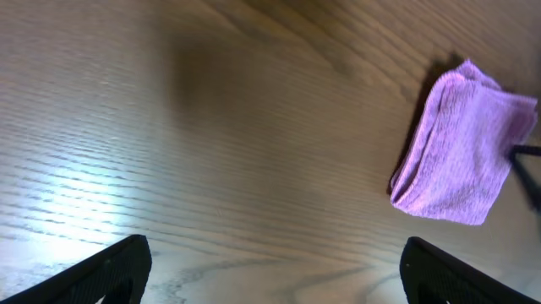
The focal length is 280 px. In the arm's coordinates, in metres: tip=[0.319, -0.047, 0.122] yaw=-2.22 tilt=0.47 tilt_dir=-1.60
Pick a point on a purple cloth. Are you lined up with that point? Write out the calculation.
Purple cloth: pixel (478, 119)
Going straight down, the gripper lands at: (207, 165)
Error right in the picture ≈ 0.279 m
Error up in the picture ≈ 0.032 m
Picture right, in the arm's axes = (cos(yaw), sin(yaw)) = (cos(-2.22), sin(-2.22)) = (-0.605, -0.797)
Picture up, in the arm's axes = (-sin(yaw), cos(yaw)) = (0.797, -0.605)
Move = error right × picture right + error up × picture up = 0.279 × (-0.605, -0.797) + 0.032 × (0.797, -0.605) = (-0.143, -0.242) m
New position = tip + move = (0.319, -0.047) + (-0.143, -0.242) = (0.176, -0.289) m
Length of the move = √((-0.143)² + (-0.242)²) = 0.281 m
Lined up (within 0.02 m)? 0.281 ≥ 0.02, so no
